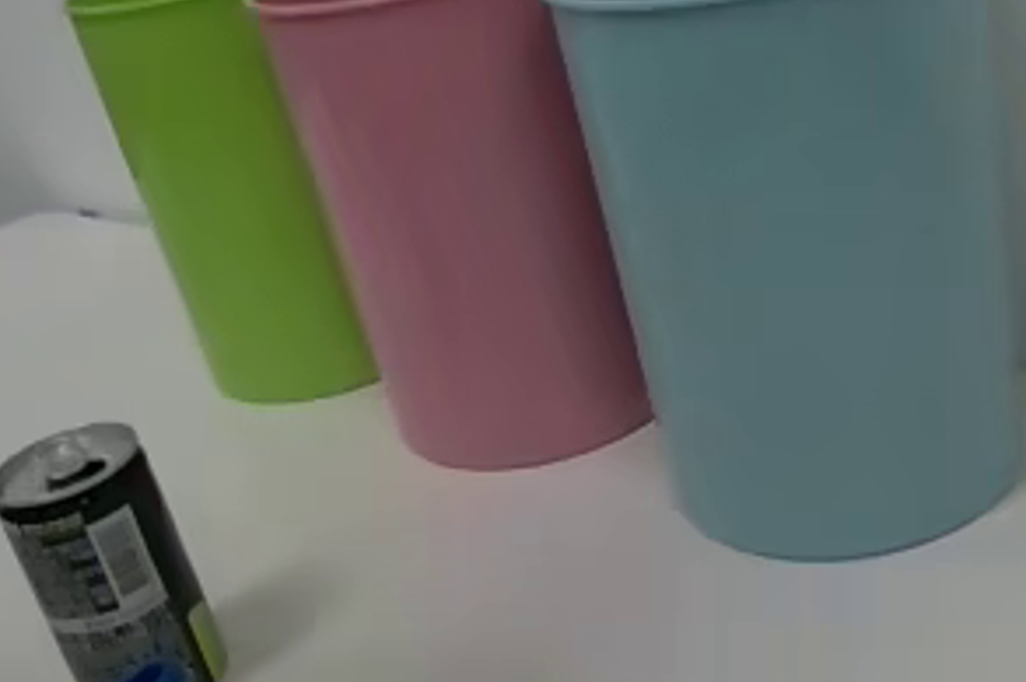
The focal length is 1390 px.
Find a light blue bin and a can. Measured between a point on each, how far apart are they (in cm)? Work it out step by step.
Light blue bin: at (807, 218), depth ≈ 46.4 cm
Can: at (103, 561), depth ≈ 47.8 cm
Gap in the image plane ≈ 27.1 cm
Depth gap = 47.8 - 46.4 = 1.4 cm
Total distance = sqrt(gap in the image plane^2 + depth gap^2) = sqrt(27.1^2 + 1.4^2) = 27.1 cm
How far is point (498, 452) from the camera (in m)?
0.63
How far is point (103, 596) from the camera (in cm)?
48.2
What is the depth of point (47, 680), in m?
0.55
